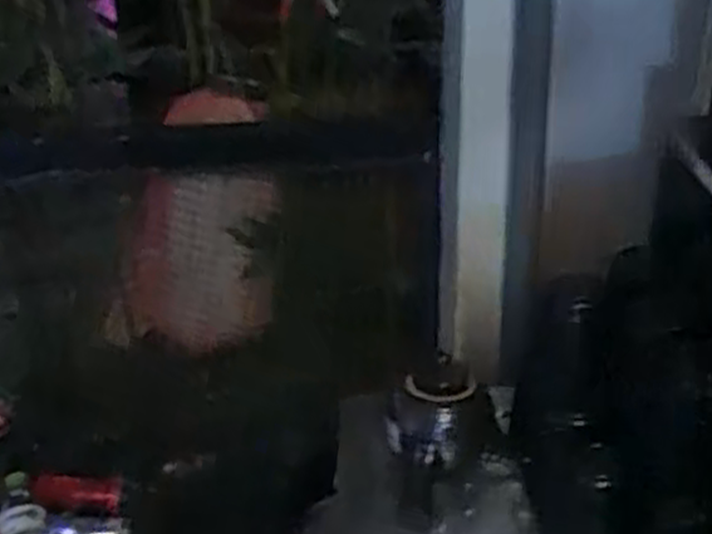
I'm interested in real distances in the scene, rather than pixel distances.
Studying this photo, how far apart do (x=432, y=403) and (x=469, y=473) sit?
0.09 metres

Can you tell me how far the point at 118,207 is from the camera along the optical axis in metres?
1.55

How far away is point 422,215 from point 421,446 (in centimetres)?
57.3

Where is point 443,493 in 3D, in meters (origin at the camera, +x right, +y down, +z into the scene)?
(0.088, 0.226, 0.949)

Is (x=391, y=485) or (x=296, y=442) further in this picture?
(x=296, y=442)

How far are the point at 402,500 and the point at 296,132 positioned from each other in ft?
2.50

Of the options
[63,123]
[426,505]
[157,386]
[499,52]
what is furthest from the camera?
[157,386]

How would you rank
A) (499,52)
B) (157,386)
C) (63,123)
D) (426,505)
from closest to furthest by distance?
(426,505)
(499,52)
(63,123)
(157,386)

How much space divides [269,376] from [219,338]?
0.10m

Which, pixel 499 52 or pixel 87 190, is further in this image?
pixel 87 190

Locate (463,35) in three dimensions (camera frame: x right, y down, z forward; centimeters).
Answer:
(12.8, -27.3, 114.6)

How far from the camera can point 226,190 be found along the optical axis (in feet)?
4.68

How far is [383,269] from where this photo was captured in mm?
1581

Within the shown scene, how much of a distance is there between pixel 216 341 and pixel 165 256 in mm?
162

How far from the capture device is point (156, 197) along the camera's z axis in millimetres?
1501

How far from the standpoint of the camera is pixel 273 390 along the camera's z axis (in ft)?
5.18

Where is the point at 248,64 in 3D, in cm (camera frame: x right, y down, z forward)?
(-16.7, -31.4, 151.8)

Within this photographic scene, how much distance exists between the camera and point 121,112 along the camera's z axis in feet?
4.88

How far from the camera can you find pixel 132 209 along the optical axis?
5.049 feet

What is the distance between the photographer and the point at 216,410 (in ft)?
5.43

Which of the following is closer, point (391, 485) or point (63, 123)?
point (391, 485)

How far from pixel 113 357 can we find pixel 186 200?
38.7cm

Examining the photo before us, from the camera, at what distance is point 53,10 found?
1.47 metres
